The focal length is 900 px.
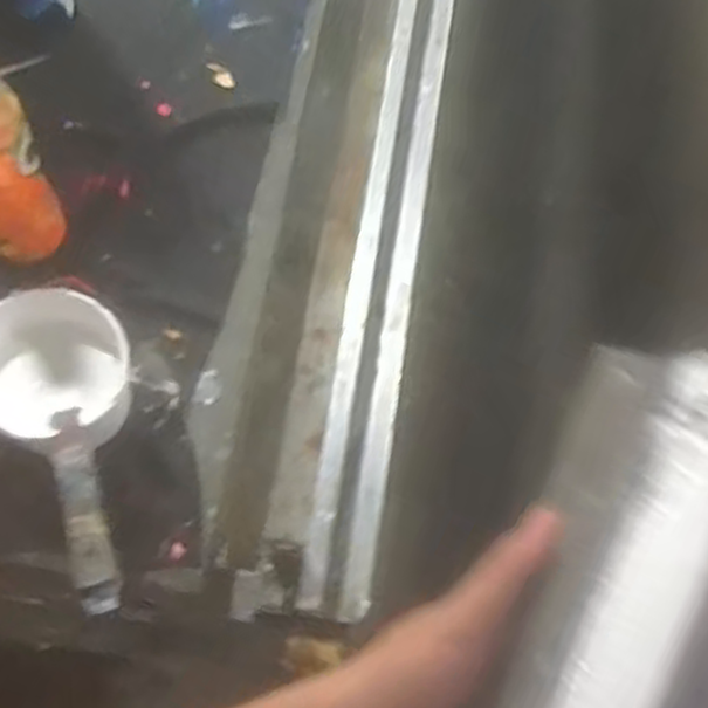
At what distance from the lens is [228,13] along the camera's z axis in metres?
0.916

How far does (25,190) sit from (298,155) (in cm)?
24.5

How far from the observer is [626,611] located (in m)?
0.324

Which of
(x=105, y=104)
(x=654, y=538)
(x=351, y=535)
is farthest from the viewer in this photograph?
(x=105, y=104)

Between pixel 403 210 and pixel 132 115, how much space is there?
26.6 cm

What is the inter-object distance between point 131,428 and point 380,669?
1.215 ft

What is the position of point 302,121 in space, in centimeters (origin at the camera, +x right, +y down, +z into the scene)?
(-4.6, -21.1, 86.1)

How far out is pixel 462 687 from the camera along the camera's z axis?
40.3cm

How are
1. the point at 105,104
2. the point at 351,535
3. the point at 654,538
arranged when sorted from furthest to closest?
the point at 105,104, the point at 351,535, the point at 654,538

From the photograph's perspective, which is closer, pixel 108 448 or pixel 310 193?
pixel 108 448

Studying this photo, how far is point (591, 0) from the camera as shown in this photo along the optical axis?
2124mm

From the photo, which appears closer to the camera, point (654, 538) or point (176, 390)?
point (654, 538)

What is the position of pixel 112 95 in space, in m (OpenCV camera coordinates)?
(-0.219, -0.233, 0.870)

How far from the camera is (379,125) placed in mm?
830

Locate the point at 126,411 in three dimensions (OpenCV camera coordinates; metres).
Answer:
(-0.177, 0.047, 0.715)

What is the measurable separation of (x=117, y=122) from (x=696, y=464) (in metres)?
0.683

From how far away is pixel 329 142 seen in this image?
0.848 meters

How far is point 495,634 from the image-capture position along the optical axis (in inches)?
15.67

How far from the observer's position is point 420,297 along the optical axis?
1.757m

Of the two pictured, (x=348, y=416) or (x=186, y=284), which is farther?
(x=186, y=284)

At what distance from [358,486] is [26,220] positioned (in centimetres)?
33.5

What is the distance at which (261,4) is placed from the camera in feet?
3.048

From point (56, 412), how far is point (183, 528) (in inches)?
4.98
